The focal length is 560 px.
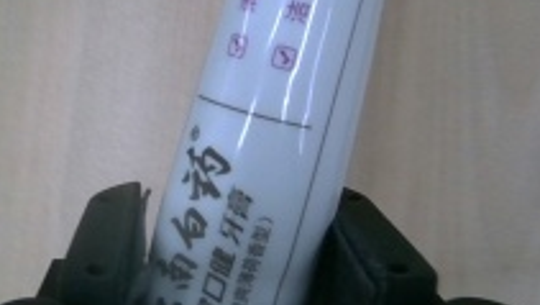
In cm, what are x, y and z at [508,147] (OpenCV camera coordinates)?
(5.9, -0.1, 15.4)

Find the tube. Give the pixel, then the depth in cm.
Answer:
(270, 103), 8.1 cm

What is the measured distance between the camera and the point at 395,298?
0.247 feet

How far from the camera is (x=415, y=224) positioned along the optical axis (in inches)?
5.97

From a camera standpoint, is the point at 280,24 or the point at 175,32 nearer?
the point at 280,24

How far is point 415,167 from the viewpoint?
0.153 meters

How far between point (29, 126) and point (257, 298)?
0.319 ft

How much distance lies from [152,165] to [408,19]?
78mm

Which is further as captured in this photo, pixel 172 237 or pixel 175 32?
pixel 175 32

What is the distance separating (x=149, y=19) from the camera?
6.04 inches

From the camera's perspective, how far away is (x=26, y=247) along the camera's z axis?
0.145 meters

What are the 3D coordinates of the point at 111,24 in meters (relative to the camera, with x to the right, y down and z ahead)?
(-0.044, -0.036, 0.153)

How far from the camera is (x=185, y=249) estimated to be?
0.268ft

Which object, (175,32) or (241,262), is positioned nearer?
(241,262)

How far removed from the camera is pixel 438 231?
152 mm

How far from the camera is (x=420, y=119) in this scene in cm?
15.4

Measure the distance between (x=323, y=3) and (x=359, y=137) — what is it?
75mm

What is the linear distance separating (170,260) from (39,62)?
0.094 m
